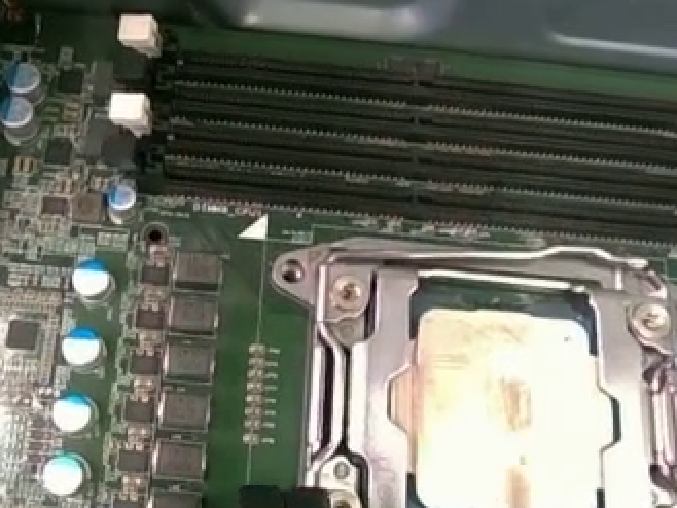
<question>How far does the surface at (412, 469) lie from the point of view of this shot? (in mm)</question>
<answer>approx. 177 mm</answer>
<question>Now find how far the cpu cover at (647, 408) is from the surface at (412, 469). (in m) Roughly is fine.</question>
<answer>approx. 0.05 m</answer>
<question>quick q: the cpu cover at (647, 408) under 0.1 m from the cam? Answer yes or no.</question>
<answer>no</answer>
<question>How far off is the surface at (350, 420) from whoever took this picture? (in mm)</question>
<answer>approx. 178 mm</answer>
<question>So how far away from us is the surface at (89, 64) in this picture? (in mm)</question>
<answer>approx. 195 mm</answer>
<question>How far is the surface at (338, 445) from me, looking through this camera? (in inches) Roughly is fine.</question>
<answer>approx. 7 in</answer>
